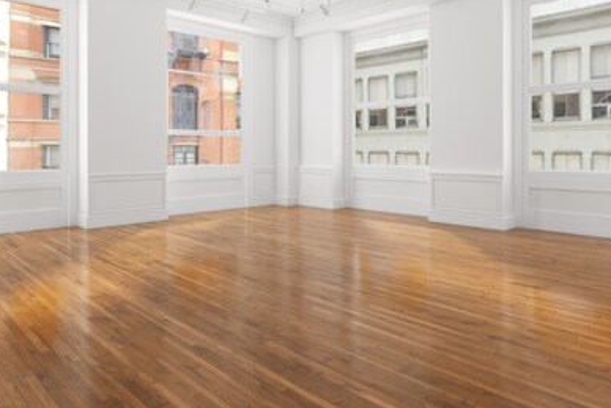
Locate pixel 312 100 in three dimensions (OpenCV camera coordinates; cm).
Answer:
(14, -198, 944)

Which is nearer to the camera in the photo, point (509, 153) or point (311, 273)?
point (311, 273)

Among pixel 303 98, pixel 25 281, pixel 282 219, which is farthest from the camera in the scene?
pixel 303 98

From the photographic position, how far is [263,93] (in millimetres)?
9551

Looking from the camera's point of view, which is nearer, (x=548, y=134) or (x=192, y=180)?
(x=548, y=134)

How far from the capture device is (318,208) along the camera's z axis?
30.5 feet

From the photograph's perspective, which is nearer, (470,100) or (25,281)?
(25,281)

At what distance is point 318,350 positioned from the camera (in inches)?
112

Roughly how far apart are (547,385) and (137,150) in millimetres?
6341

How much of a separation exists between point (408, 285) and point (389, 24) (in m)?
5.69

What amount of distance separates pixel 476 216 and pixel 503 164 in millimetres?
807

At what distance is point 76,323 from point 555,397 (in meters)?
2.70

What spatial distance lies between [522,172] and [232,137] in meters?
4.94

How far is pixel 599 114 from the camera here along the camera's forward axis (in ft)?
20.2

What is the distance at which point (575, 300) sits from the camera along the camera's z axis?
3.72 meters

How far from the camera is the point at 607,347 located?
2858 mm

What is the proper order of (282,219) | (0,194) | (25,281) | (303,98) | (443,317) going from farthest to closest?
(303,98), (282,219), (0,194), (25,281), (443,317)

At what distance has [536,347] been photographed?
9.41 ft

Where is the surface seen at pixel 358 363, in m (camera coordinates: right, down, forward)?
(0.27, 0.80, 2.68)

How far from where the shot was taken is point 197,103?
28.2ft

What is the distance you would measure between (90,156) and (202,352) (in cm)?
498

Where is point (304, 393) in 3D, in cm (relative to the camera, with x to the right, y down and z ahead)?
(0, 84, 236)

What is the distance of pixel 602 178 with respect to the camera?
243 inches
